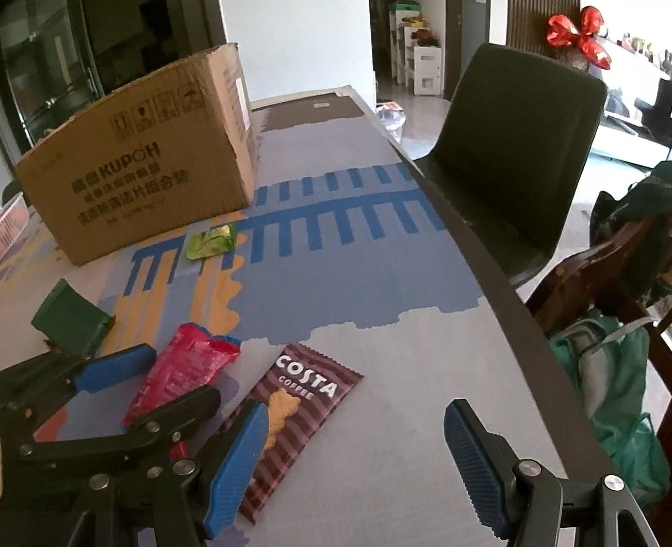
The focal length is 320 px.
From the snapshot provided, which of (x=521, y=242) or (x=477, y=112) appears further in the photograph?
(x=477, y=112)

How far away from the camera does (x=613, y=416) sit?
0.220m

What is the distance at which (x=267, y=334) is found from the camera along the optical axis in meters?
0.183

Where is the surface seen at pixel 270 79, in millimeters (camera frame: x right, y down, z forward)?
(-292, -850, 1183)

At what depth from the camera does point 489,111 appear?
1.808ft

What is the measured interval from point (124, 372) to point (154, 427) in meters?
0.073

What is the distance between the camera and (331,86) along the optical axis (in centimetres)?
124.3

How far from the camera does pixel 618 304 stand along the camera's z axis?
299mm

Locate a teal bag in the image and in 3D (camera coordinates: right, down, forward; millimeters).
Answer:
[609,369], at (317, 98, 254)

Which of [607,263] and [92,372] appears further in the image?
[607,263]

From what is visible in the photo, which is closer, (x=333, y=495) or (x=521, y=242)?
(x=333, y=495)

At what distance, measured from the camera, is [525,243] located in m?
0.531

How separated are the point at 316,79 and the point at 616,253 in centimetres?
132.7

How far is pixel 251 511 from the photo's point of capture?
10.7 centimetres

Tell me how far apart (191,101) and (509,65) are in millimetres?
622

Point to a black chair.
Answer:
[512, 147]

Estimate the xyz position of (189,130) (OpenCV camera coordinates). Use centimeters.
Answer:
(-11.5, -11.5, 21.4)

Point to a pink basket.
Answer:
(6, 224)

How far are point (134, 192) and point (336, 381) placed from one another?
241 millimetres

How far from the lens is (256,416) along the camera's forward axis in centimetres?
10.0
